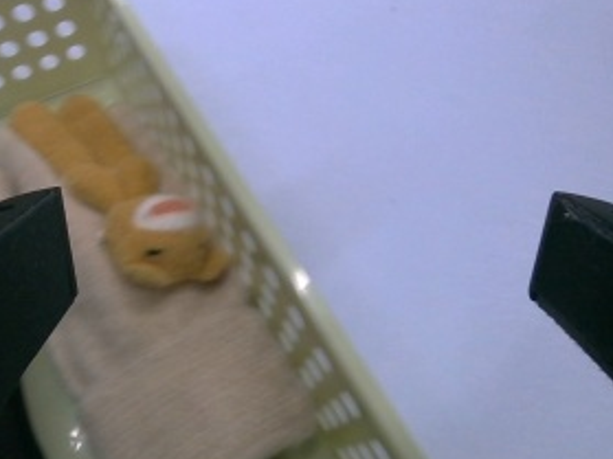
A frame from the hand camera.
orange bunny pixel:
[126, 205]
